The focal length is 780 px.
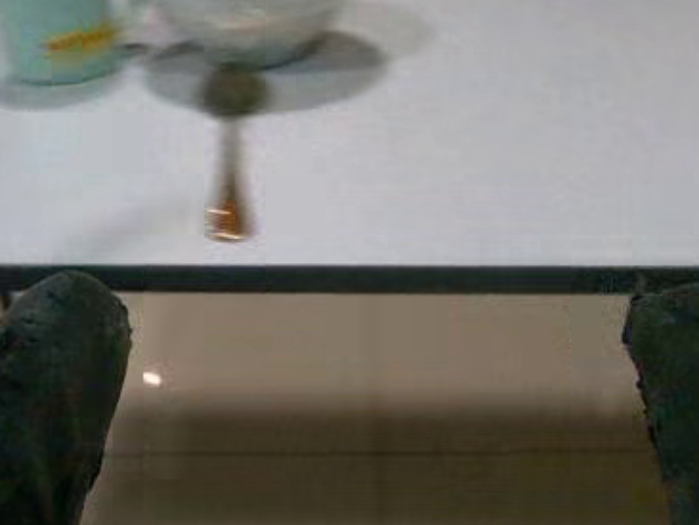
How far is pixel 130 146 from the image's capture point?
40.7cm

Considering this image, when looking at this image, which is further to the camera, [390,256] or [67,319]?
[390,256]

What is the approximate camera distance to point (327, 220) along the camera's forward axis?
0.347 metres

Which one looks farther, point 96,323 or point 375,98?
point 375,98

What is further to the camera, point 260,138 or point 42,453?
point 260,138

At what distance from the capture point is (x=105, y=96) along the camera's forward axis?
18.04 inches

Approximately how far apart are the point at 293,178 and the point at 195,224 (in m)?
0.058

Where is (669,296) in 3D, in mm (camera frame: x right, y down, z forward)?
(38, 4, 94)

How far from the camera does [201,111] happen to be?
0.440 m

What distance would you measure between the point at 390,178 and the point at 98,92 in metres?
0.201

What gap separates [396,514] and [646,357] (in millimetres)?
925

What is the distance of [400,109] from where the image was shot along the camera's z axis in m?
0.441

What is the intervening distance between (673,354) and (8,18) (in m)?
0.458

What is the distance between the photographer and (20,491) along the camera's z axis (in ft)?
0.222

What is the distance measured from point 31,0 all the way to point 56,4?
0.048 ft

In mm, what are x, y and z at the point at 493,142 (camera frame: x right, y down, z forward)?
(75, -63, 406)

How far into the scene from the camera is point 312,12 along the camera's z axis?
1.540 ft

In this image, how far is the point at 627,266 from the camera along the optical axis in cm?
31.6

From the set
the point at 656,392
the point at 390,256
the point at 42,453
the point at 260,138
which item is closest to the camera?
the point at 42,453

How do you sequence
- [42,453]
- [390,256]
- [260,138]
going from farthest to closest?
[260,138]
[390,256]
[42,453]

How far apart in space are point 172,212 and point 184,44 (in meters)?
0.217

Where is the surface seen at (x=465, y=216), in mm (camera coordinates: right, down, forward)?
(51, -21, 347)

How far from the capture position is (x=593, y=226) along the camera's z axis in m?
0.340
